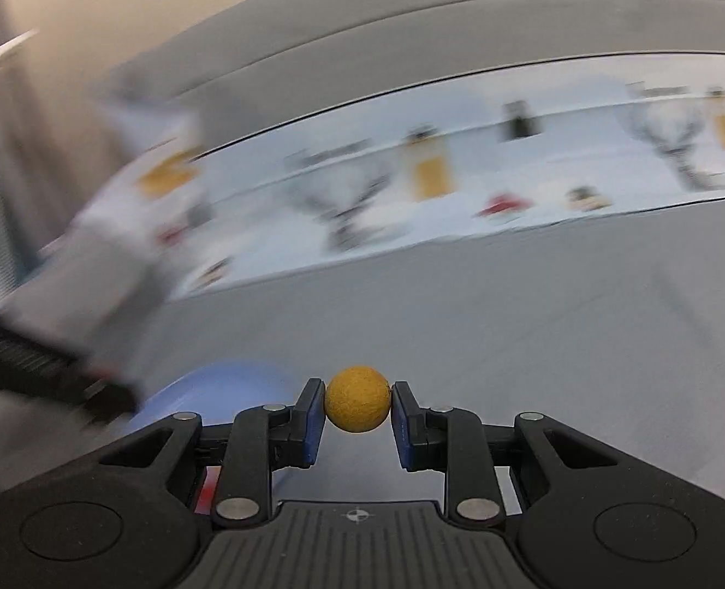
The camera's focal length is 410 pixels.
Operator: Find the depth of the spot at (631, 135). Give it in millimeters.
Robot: ~530 mm
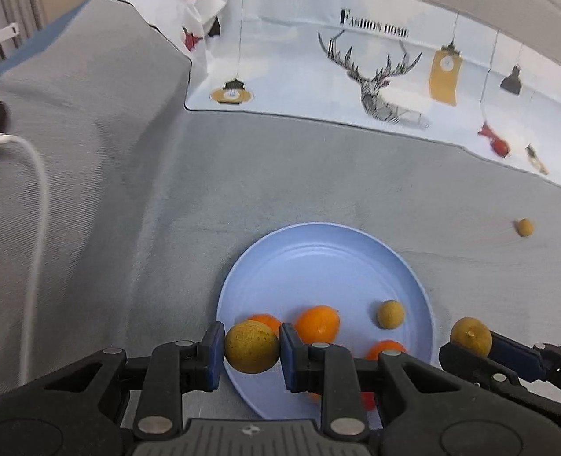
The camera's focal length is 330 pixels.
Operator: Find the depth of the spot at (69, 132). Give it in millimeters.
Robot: ~179 mm
